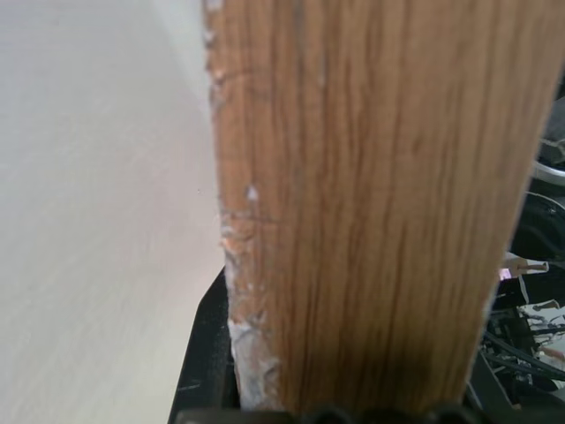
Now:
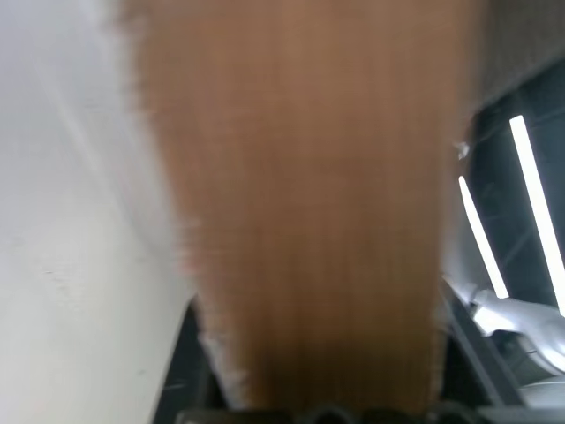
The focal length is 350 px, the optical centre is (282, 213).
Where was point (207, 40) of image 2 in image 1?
out of view
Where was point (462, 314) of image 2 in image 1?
on the gripper
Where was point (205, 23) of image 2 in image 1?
out of view
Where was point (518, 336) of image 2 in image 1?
out of view
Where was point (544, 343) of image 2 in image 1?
out of view
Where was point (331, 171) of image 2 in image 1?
moved
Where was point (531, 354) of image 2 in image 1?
out of view
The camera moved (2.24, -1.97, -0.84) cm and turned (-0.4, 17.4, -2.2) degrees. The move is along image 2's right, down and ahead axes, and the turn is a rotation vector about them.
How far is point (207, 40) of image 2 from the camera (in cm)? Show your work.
In image 1: out of view, so can't triangulate
Estimated depth ≈ 5.2 cm
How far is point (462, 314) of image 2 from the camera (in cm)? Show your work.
In image 1: it moves with the camera, so can't triangulate
Estimated depth ≈ 7.6 cm
